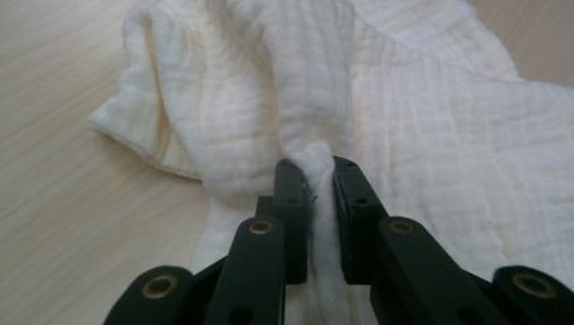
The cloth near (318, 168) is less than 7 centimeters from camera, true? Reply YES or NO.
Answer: NO.
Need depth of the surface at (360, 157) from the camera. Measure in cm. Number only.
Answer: 10.8
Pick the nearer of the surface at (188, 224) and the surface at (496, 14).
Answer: surface at (188, 224)
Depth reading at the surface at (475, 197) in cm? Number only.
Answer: 10.0
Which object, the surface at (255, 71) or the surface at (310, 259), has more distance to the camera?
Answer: surface at (255, 71)
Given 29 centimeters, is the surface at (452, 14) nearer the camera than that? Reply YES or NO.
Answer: YES.
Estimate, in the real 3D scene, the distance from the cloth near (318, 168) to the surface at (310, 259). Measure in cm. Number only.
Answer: 2.8
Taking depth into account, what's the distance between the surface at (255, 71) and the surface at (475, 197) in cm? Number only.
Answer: 9.3
